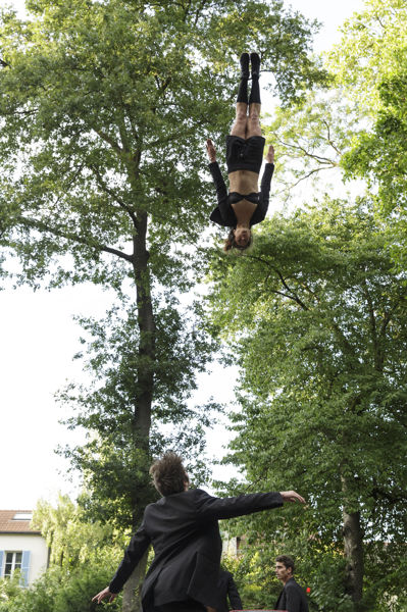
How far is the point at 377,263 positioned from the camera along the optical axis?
1853 cm

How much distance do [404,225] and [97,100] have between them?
8.07 metres

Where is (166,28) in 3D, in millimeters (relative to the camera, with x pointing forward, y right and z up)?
(16625, -911, 6894)

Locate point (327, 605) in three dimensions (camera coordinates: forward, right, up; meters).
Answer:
(15.25, 2.83, -6.81)

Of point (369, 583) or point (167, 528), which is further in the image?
point (369, 583)

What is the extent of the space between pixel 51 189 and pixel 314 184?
38.1 ft

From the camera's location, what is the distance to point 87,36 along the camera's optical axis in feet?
49.9

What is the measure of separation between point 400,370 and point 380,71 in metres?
9.26

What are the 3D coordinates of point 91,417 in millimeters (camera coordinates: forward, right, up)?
(15602, -2612, -2600)

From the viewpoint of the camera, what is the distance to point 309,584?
52.2 feet

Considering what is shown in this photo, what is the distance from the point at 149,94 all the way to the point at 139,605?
37.2 feet

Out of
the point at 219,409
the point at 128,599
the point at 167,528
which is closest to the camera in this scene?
the point at 167,528

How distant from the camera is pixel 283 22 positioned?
62.0ft

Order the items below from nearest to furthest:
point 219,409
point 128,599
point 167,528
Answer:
point 167,528 < point 128,599 < point 219,409

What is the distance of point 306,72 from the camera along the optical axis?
19.2 meters

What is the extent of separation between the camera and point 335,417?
1603 centimetres

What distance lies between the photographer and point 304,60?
19.0 meters

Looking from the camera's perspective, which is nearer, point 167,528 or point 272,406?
point 167,528

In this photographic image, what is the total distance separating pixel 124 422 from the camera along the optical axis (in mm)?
15633

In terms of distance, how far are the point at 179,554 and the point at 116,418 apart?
12.5 m

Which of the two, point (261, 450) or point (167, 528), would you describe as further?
point (261, 450)

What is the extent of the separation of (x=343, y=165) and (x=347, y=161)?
6.4 inches

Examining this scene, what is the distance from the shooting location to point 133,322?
16.9m
